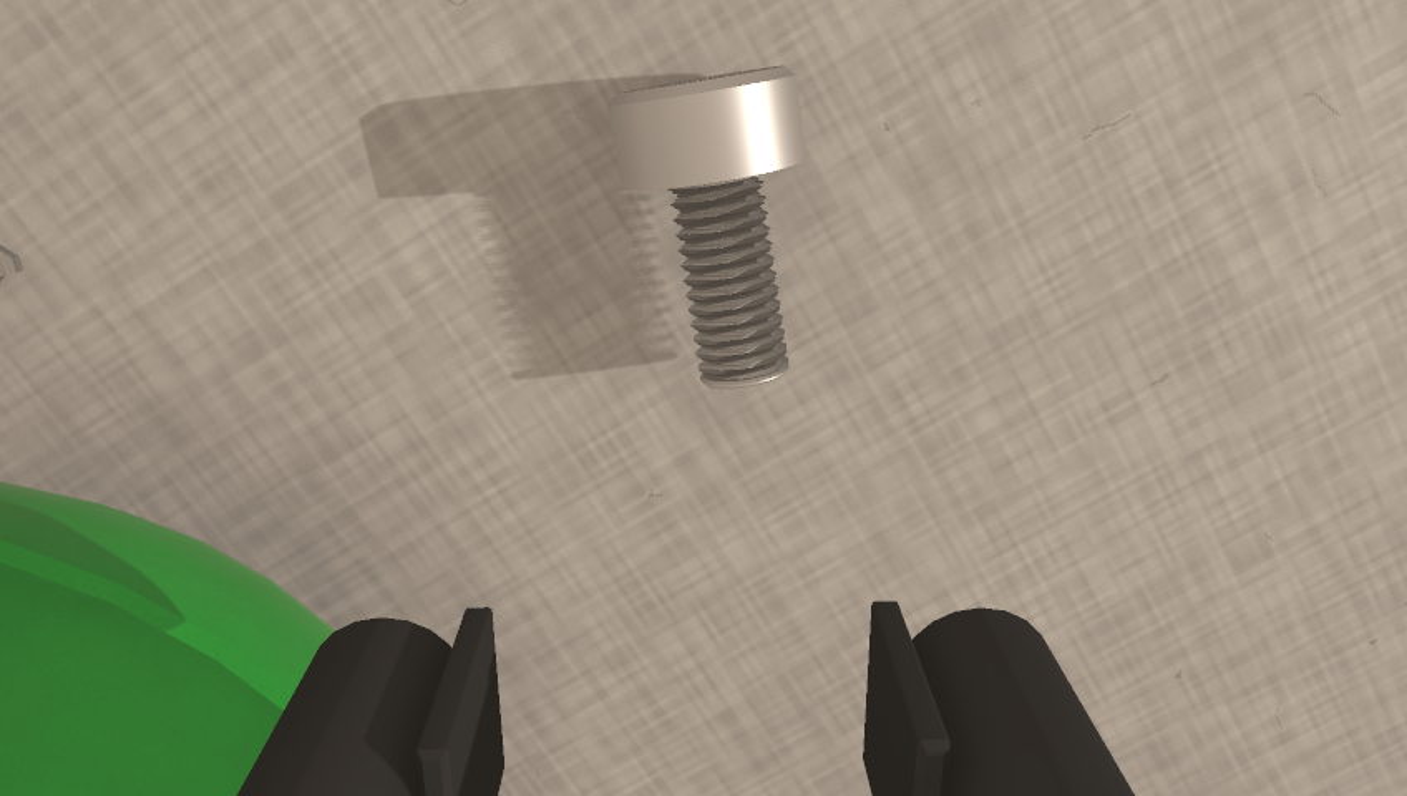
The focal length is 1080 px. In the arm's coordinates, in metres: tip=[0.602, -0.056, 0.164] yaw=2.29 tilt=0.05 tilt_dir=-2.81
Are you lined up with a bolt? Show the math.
Bolt: at (715, 214)
Spot straight below the gripper: (667, 349)
Offset right in the image ≈ 0.008 m
Offset up in the image ≈ 0.027 m
Image right, in the arm's axes = (cos(yaw), sin(yaw)) = (cos(2.29), sin(2.29)) = (-0.659, 0.752)
Image up, in the arm's axes = (-sin(yaw), cos(yaw)) = (-0.752, -0.659)
Move = offset right × image right + offset up × image up = 0.008 × (-0.659, 0.752) + 0.027 × (-0.752, -0.659) = (-0.026, -0.012) m
Target = tip + move = (0.602, -0.056) + (-0.026, -0.012) = (0.576, -0.068) m
Distance to move = √((-0.026)² + (-0.012)²) = 0.029 m
Lined up (within 0.02 m)? 0.029 ≥ 0.02, so no
